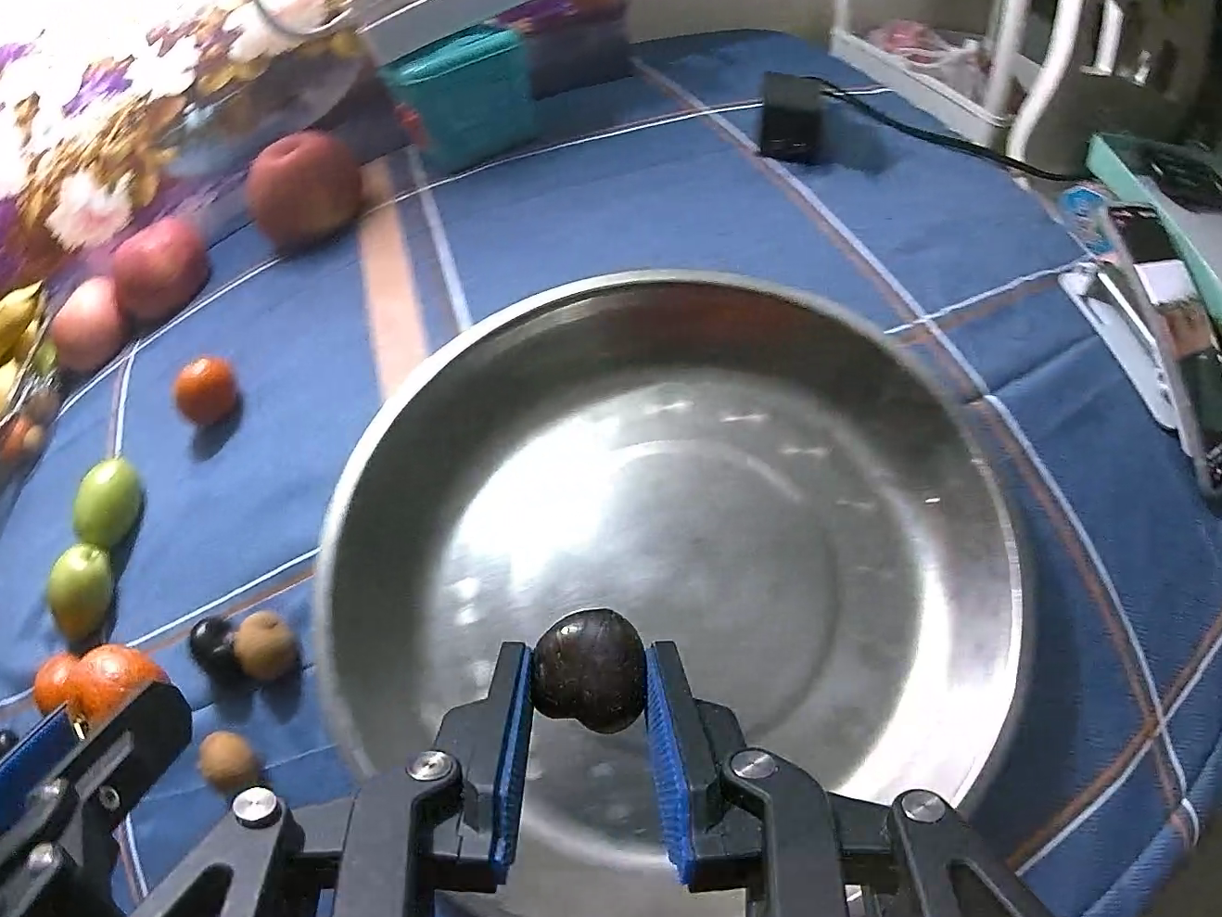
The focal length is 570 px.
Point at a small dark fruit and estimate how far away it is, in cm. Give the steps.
Location: (590, 681)
Edge pixels: (589, 609), (589, 729)
Apparent size = 729 - 609 = 120 px
Actual size ≈ 2.5 cm
Distance from the camera = focal length × actual size / apparent size = 570 × 2.5 / 120 = 11.9 cm
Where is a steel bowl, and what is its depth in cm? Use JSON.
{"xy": [937, 452], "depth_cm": 17.0}
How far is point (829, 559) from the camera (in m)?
0.18
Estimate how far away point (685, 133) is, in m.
0.30
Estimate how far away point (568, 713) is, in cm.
11.3
